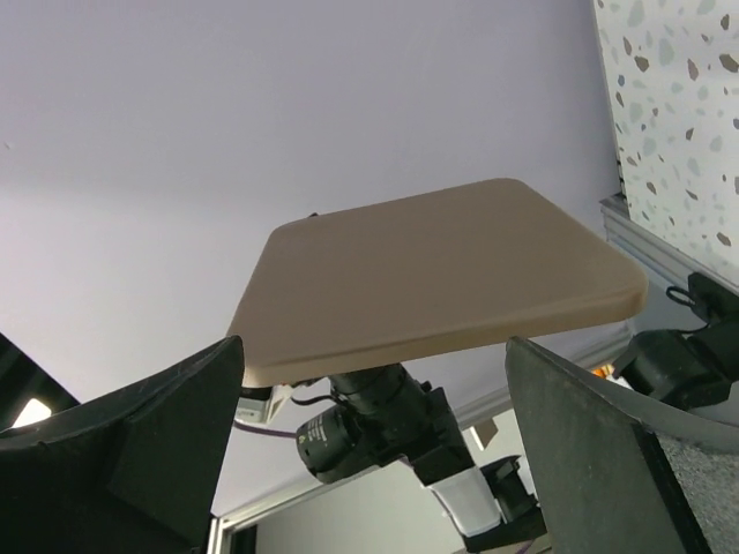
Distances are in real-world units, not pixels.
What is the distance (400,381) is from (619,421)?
1.035 feet

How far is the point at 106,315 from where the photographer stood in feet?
2.195

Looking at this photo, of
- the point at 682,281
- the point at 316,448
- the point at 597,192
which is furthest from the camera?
the point at 597,192

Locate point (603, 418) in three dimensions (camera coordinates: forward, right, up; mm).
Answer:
(85, 42, -25)

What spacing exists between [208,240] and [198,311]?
4.83 inches

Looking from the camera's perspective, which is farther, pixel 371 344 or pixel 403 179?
pixel 403 179

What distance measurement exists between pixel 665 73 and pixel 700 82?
46 millimetres

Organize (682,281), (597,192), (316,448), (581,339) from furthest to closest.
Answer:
1. (581,339)
2. (597,192)
3. (682,281)
4. (316,448)

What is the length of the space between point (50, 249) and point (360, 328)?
0.602 meters

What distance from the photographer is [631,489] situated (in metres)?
0.076

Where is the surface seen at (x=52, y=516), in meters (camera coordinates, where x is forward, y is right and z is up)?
(0.062, -0.045, -0.032)

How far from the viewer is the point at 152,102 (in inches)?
20.85

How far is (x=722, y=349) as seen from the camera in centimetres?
48.4

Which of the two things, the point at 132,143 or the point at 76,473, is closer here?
the point at 76,473

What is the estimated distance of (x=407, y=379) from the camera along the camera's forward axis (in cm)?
39.7

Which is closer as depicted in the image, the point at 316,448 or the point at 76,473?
the point at 76,473

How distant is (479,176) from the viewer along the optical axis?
65.2cm

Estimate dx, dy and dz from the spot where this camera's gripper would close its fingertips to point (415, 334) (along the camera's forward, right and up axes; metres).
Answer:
(0.030, 0.016, -0.002)

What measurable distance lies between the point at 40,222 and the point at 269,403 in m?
0.443

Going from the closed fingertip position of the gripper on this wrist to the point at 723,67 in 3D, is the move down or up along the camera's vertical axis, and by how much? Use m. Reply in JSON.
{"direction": "up", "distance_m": 0.204}

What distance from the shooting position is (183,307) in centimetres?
68.4

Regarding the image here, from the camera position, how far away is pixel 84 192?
1.872 ft

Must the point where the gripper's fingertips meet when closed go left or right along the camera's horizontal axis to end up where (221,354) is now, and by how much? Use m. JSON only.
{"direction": "left", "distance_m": 0.042}

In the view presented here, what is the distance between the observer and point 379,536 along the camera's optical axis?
266.9cm

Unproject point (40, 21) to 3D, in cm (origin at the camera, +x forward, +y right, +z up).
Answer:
(47.3, -35.5, 27.6)

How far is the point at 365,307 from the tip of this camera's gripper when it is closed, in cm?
5.5

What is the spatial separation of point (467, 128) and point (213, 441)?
578mm
